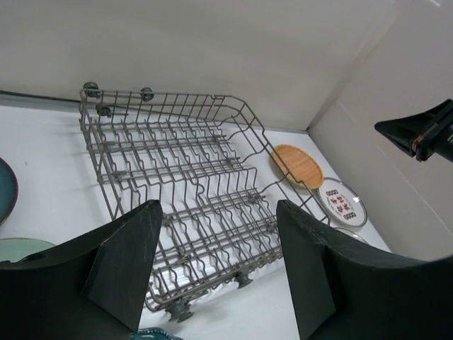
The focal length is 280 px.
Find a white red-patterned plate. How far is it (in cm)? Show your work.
Location: (340, 201)
Endpoints: (322, 183), (363, 224)
Span in the image = √((363 - 322)² + (224 - 183)²) = 58 px
Actual span ≈ 16.7 cm
Depth = focal length · actual span / span in the image = 280 · 16.7 / 58 = 80.6 cm
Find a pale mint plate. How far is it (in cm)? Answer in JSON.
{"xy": [15, 249], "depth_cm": 39.3}
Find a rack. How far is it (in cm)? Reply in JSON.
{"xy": [185, 150], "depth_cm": 69.7}
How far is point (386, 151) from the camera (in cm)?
85.3
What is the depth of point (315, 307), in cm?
8.5
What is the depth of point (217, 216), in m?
0.60
